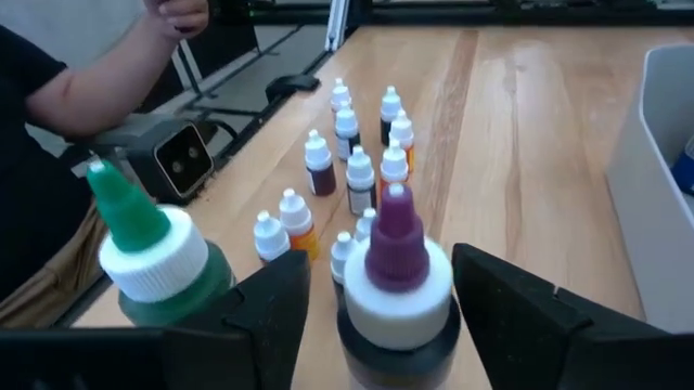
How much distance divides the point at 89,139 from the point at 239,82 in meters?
1.977

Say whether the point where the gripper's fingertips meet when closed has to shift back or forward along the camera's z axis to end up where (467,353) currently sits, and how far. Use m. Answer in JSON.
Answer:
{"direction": "forward", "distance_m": 0.054}

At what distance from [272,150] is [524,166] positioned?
0.206 m

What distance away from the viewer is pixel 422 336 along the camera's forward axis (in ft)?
0.290

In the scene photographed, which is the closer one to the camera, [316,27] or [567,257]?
[567,257]

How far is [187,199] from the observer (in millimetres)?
259

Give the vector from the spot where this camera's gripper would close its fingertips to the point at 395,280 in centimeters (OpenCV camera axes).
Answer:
(0.1, 0.2, -2.2)

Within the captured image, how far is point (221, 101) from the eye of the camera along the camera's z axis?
7.606 feet

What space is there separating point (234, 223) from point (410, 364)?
18.3 cm

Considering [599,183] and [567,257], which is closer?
[567,257]

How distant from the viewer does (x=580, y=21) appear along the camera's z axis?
46.6 cm

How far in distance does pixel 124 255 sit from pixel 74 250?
0.573 metres

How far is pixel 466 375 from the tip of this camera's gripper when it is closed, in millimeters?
88

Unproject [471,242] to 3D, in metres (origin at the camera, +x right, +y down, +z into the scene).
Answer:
(0.074, 0.028, 0.212)

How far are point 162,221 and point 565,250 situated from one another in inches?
8.11

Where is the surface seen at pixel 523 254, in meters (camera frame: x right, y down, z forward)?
(0.101, 0.033, 0.201)

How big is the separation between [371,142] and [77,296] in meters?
0.233

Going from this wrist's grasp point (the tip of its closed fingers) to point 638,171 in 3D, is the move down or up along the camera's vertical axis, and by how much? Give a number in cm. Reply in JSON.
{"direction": "up", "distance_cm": 3.2}

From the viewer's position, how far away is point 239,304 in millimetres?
66

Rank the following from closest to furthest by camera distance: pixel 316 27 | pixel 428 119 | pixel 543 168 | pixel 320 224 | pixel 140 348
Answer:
pixel 140 348
pixel 320 224
pixel 543 168
pixel 428 119
pixel 316 27

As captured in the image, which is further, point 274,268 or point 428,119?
point 428,119

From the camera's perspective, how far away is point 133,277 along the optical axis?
0.097m

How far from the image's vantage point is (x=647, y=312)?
0.162m

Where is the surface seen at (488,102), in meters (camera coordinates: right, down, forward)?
(0.135, -0.091, 0.338)

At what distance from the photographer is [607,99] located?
0.323 metres

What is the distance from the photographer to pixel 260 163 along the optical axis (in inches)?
11.68

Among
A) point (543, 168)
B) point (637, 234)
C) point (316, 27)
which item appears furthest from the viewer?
point (316, 27)
